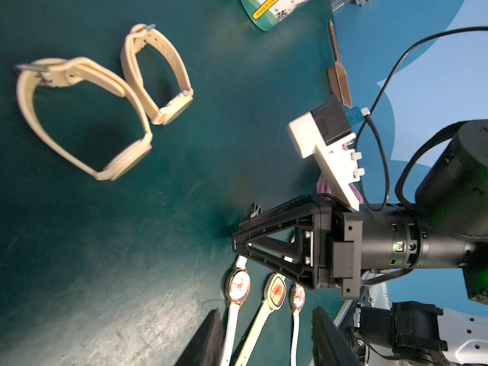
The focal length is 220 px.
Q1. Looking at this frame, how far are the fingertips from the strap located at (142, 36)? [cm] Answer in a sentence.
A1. Distance is 19.1 cm.

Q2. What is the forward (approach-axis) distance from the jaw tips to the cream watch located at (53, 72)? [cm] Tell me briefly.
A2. Approx. 7.0 cm.

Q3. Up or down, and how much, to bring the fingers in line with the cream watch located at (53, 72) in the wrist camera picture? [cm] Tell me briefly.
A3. 8.7 cm up in the tool frame.

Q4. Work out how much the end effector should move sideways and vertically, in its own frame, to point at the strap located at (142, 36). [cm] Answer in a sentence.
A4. It's 9.1 cm left and 10.9 cm up in the gripper's frame.

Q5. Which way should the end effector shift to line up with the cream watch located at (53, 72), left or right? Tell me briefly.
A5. My answer: left.

